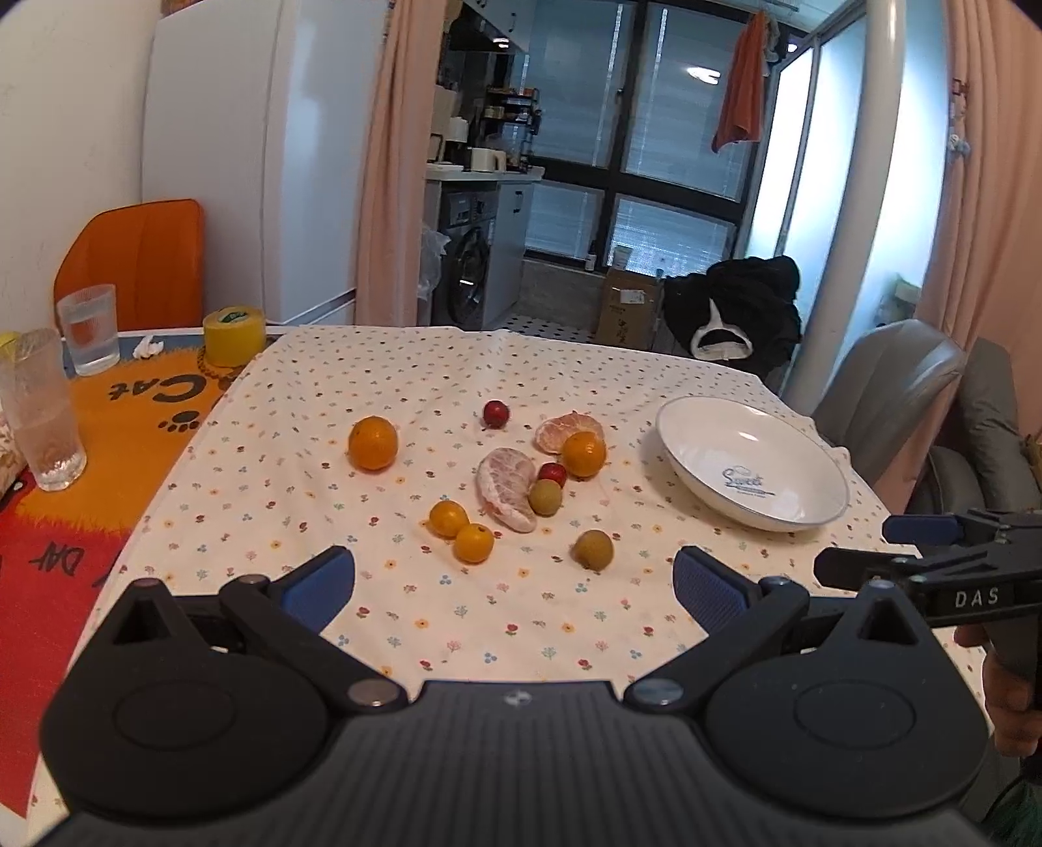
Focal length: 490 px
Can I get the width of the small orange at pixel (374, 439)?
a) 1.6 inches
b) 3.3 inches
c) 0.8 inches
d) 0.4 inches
a)
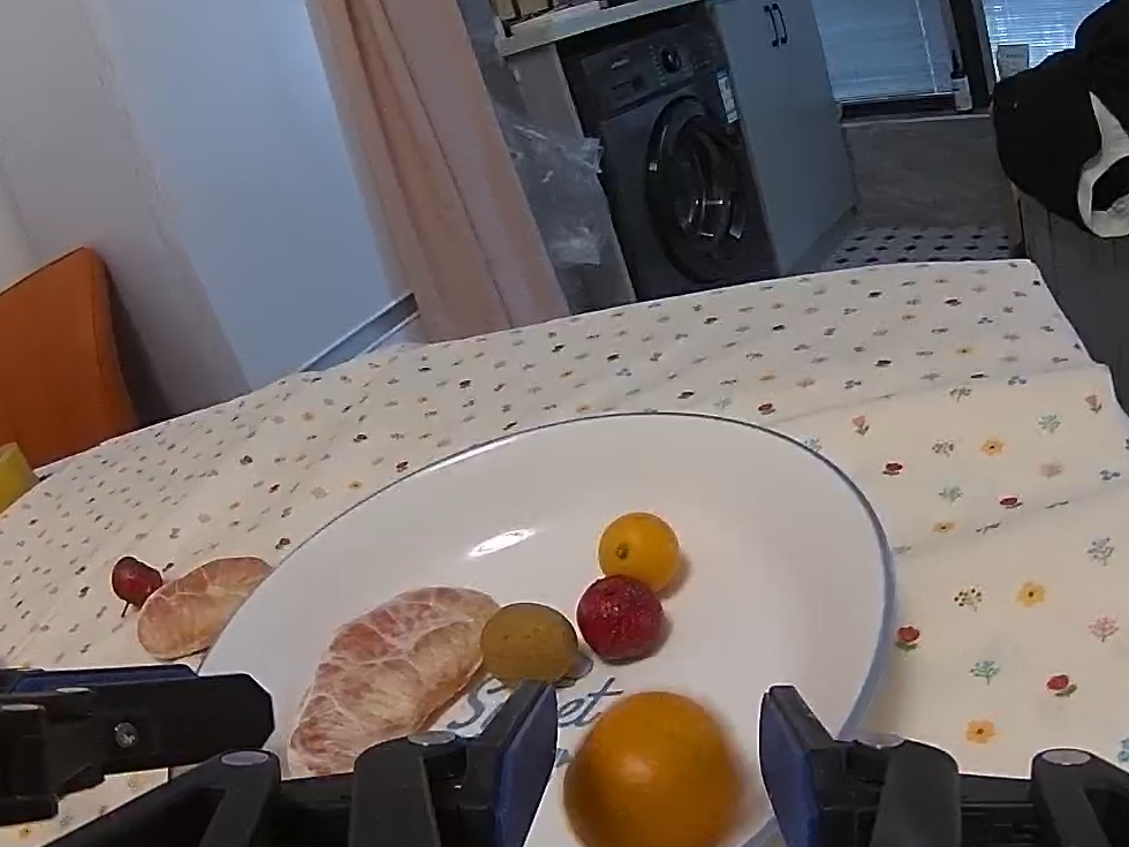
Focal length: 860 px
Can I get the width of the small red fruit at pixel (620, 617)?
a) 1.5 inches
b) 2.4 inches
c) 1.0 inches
c)
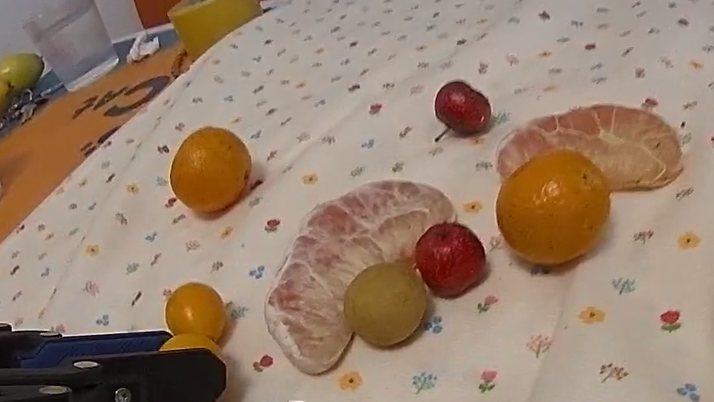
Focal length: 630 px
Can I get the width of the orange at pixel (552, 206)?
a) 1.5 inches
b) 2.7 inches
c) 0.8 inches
a)
